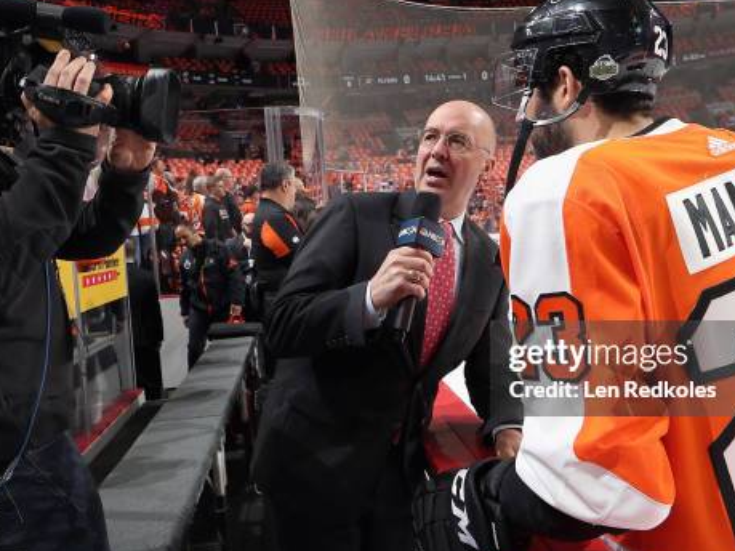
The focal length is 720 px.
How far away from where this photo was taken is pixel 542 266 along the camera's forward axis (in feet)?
2.44

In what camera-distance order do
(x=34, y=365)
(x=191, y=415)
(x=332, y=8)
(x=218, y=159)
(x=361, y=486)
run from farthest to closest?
(x=218, y=159) > (x=332, y=8) > (x=191, y=415) > (x=361, y=486) > (x=34, y=365)

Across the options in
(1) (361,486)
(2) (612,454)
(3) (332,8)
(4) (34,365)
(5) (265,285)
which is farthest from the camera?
(3) (332,8)

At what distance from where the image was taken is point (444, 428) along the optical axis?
1.51 m

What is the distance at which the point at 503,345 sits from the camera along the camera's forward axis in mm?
1522

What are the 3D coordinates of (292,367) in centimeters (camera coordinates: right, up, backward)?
(-15, -18, -145)

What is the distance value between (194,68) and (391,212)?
21121 millimetres

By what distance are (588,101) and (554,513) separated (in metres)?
0.53

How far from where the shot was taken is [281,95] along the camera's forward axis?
2203 cm

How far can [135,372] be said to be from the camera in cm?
372

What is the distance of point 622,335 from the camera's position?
712 mm

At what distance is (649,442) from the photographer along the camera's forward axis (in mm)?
698

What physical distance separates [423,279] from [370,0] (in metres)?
6.12

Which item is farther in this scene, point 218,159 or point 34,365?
point 218,159

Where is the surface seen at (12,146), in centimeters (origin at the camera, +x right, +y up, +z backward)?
(-52, 19, -108)

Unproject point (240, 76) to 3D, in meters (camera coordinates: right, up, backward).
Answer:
(-3.73, 5.90, -21.46)

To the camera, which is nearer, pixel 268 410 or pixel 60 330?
pixel 60 330

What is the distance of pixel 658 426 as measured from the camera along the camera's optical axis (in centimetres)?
72

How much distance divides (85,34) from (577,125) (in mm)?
743

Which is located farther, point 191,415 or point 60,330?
point 191,415

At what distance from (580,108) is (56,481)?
2.94 ft

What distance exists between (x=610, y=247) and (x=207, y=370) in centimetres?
260

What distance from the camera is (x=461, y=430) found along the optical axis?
1.48 m
